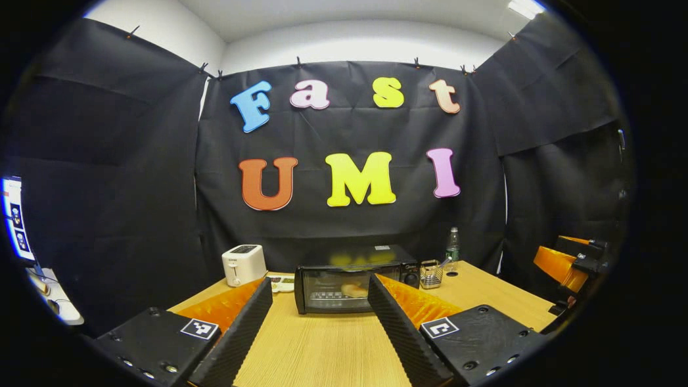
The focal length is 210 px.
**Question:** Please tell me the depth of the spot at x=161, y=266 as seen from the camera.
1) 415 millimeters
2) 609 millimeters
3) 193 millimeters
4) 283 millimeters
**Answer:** 2)

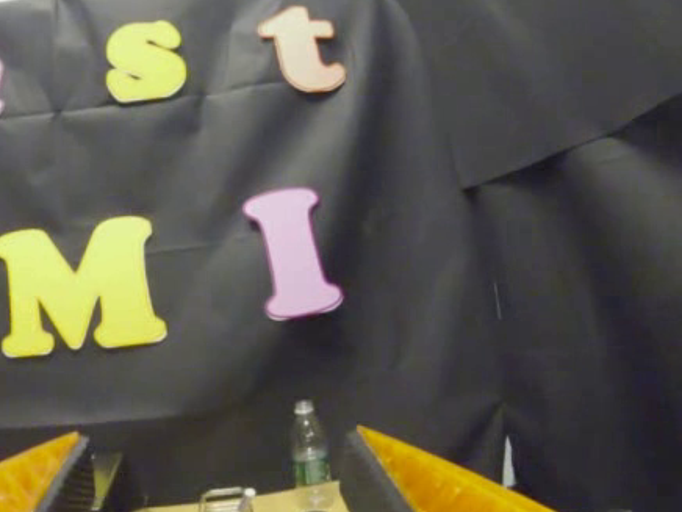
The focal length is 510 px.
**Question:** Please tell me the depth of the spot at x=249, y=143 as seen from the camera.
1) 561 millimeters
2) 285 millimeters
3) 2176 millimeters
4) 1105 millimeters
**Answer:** 4)

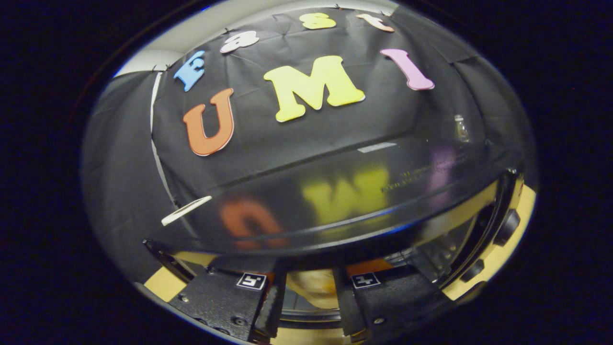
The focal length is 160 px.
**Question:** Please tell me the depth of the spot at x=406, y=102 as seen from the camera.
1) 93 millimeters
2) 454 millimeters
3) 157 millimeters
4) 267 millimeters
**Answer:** 2)

